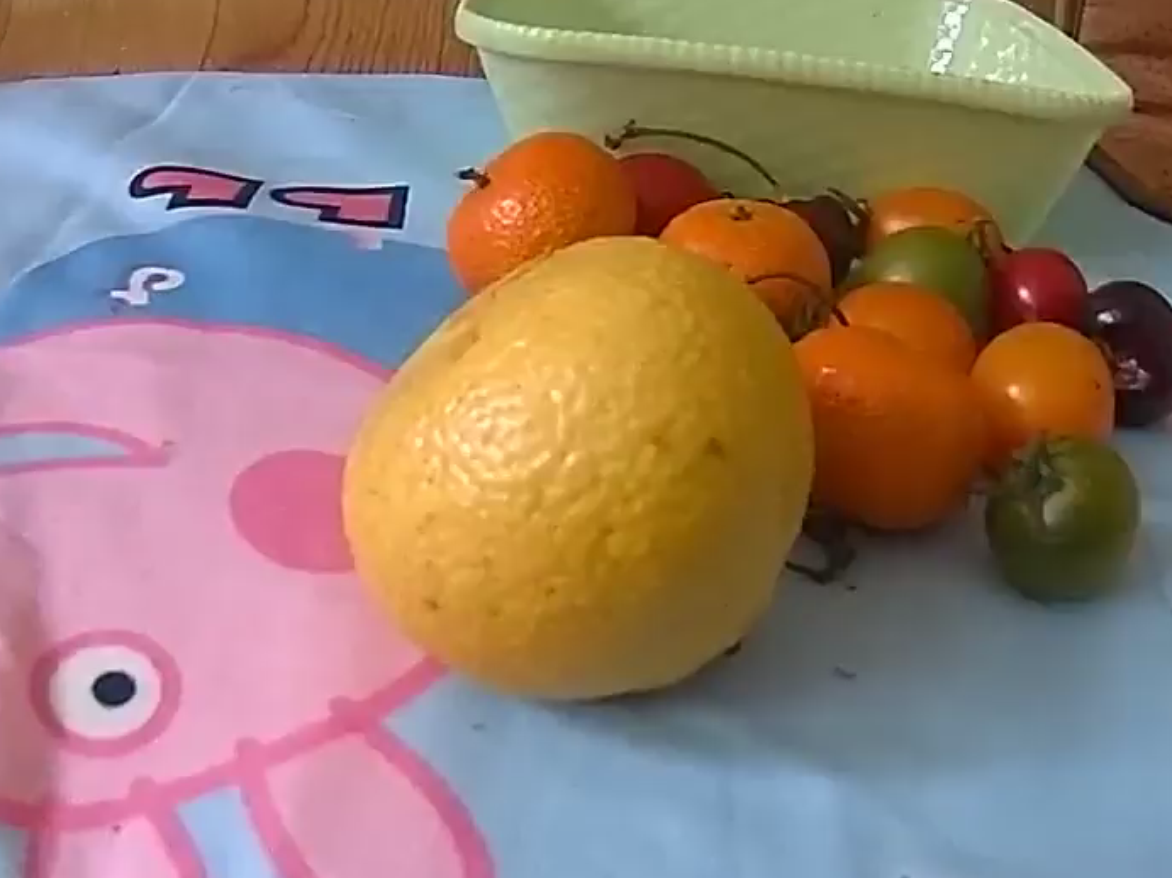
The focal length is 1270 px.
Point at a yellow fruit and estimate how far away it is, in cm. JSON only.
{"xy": [577, 483], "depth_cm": 14.4}
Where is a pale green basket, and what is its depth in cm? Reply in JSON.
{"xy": [850, 78], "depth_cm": 25.1}
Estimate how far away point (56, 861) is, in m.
0.155
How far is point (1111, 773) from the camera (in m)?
0.167
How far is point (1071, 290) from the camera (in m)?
0.241
